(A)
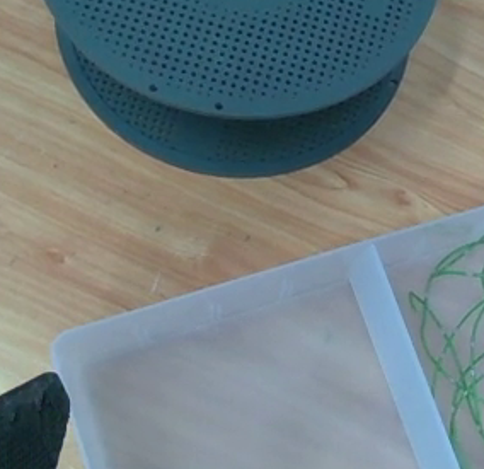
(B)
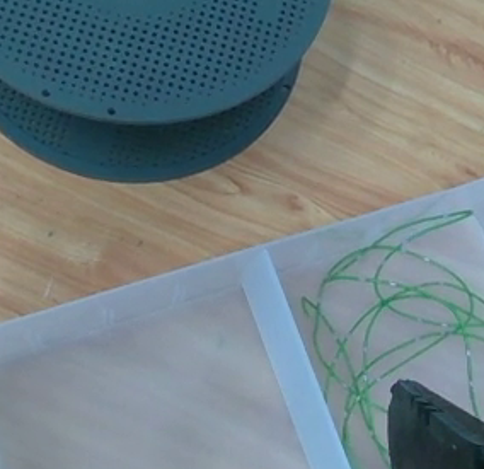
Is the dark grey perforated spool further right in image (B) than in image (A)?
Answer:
no
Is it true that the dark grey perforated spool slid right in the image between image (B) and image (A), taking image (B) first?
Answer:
yes
